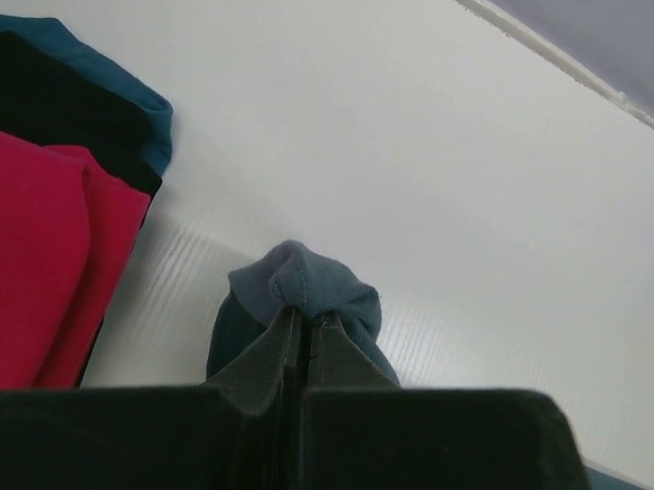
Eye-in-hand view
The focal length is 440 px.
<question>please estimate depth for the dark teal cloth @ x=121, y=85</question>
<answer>It's about 26.7 cm away.</answer>
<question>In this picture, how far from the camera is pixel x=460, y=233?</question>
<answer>33.4 cm.</answer>
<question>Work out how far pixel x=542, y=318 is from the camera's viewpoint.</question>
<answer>34.7 cm, roughly.</answer>
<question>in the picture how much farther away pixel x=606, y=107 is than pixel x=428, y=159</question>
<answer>5.4 cm farther.</answer>
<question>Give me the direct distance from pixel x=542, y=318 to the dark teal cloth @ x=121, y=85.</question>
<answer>That's roughly 34.6 cm.</answer>
